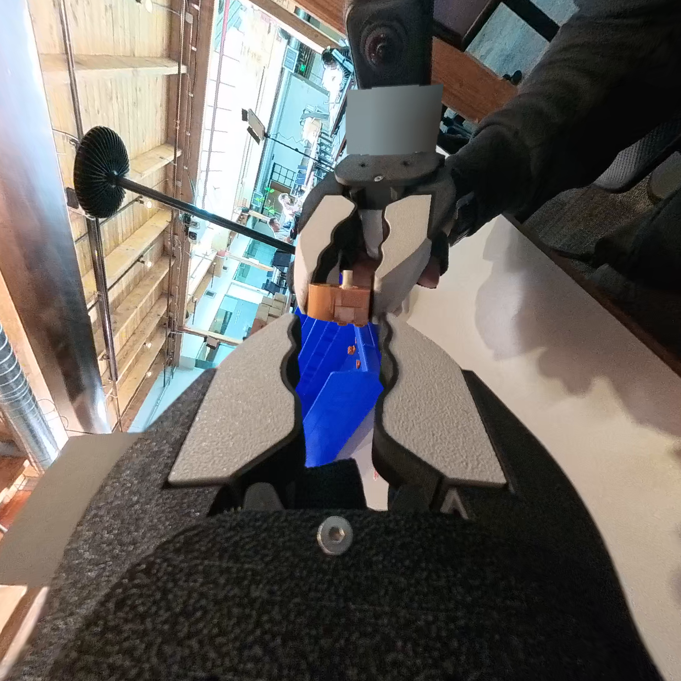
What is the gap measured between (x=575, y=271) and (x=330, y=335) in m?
0.441

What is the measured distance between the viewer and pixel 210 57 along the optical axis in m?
4.269

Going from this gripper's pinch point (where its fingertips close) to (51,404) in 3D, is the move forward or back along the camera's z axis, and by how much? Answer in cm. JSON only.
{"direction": "forward", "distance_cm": 298.7}

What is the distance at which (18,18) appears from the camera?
4.251 feet

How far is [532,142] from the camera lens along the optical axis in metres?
0.246

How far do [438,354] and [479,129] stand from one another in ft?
0.889

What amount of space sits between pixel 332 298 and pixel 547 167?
0.262m

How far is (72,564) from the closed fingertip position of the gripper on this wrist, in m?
0.115

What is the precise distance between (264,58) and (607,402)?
6538mm

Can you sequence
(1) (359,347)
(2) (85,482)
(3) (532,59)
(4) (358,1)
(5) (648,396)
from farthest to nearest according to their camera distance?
1. (3) (532,59)
2. (2) (85,482)
3. (1) (359,347)
4. (5) (648,396)
5. (4) (358,1)

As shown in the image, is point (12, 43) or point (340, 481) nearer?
point (340, 481)

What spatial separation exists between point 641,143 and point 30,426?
424.7 centimetres

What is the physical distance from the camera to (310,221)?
18.2cm

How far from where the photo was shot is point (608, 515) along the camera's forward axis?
0.169 metres

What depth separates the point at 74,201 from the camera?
3.145 m

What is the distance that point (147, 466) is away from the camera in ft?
0.208

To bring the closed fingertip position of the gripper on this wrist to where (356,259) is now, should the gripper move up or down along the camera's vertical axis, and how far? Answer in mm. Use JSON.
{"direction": "up", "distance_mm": 51}

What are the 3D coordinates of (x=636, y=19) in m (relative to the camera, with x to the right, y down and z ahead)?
(0.228, -0.247, 0.220)

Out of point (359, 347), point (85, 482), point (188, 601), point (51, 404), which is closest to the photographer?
point (188, 601)

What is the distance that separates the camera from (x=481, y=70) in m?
1.248

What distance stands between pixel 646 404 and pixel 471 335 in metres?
0.156

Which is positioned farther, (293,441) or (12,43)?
(12,43)

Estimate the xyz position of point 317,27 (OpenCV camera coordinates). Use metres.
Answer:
(-0.347, -4.671, 4.264)

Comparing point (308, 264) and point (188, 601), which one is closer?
point (188, 601)

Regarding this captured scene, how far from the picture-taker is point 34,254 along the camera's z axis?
6.802 feet

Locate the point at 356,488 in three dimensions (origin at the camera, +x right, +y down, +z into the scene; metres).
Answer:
(0.010, 0.090, 0.174)

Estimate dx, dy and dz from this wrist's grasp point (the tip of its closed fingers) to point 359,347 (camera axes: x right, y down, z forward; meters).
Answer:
(0.032, 0.022, 0.327)
